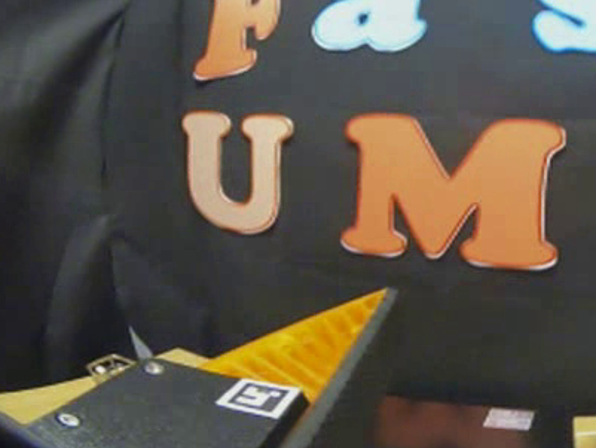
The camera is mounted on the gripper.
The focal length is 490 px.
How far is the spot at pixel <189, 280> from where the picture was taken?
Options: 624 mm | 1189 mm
1189 mm
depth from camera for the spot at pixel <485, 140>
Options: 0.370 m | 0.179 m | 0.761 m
0.761 m
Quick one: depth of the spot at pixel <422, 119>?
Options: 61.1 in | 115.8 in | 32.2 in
32.2 in
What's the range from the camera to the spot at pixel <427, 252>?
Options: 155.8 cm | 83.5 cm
83.5 cm
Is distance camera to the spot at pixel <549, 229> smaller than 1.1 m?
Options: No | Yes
Yes
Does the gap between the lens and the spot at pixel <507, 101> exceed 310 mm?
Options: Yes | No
Yes
